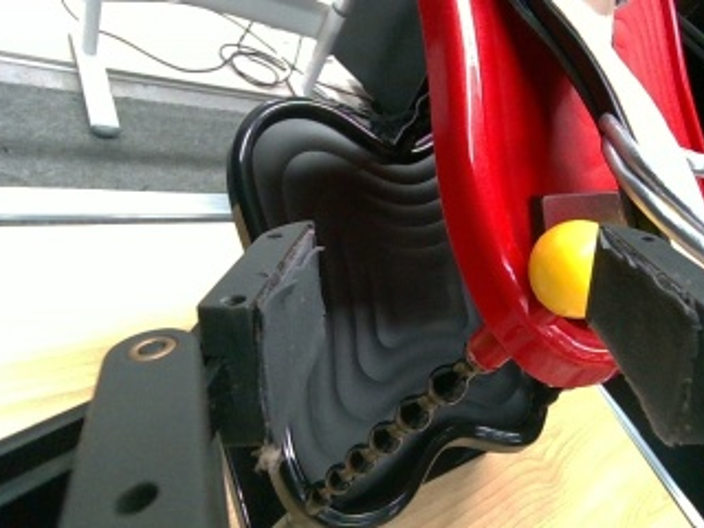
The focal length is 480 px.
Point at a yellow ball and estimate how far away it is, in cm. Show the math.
Position in the image: (564, 247)
Opposite edges: (554, 310), (566, 223)
Size in pixels = √((566 - 554)² + (310 - 223)²) = 88 px
True size ≈ 2.8 cm
Distance from the camera = focal length · true size / size in pixels = 480 · 2.8 / 88 = 15.3 cm
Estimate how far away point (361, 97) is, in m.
2.19
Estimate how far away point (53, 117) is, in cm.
126.6
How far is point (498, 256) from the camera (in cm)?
16.3
